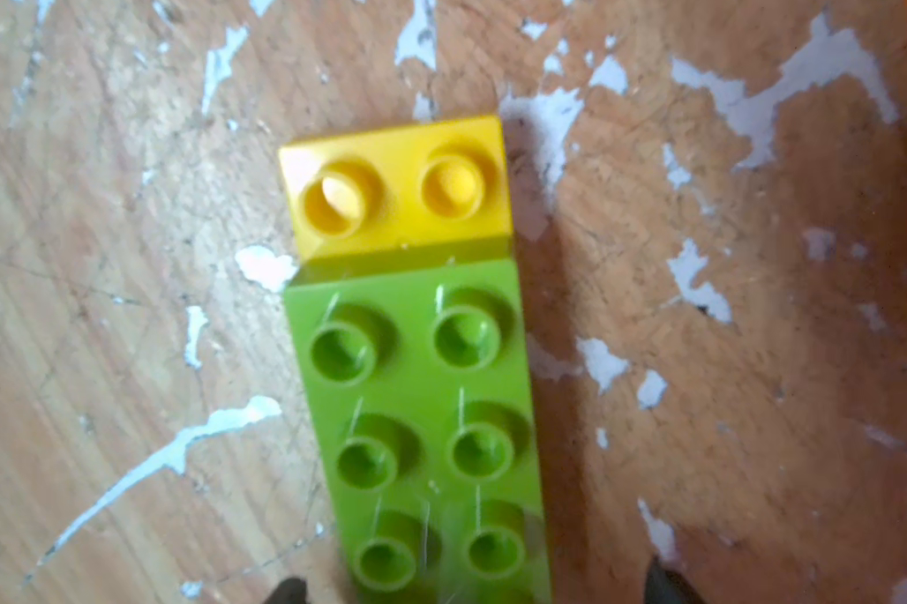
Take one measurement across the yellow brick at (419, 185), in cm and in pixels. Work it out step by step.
Real size ≈ 3.0 cm
Edges: (290, 202), (505, 174)
Apparent size = √((505 − 290)² + (202 − 174)²) = 217 px
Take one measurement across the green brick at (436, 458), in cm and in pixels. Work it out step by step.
Real size ≈ 3.0 cm
Edges: (326, 473), (537, 446)
Apparent size = √((537 − 326)² + (473 − 446)²) = 213 px
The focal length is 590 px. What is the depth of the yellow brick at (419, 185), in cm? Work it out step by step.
Depth = focal length × real size / apparent size = 590 × 3.0 / 217 = 8.2 cm
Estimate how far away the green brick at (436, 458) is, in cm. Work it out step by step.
Depth = focal length × real size / apparent size = 590 × 3.0 / 213 = 8.3 cm
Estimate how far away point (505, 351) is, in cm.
8.1
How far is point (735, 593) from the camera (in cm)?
10.5
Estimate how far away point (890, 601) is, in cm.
10.4
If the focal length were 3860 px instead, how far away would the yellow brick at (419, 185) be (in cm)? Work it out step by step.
Depth = focal length × real size / apparent size = 3860 × 3.0 / 217 = 53.4 cm
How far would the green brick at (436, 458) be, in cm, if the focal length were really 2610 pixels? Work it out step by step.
Depth = focal length × real size / apparent size = 2610 × 3.0 / 213 = 36.8 cm
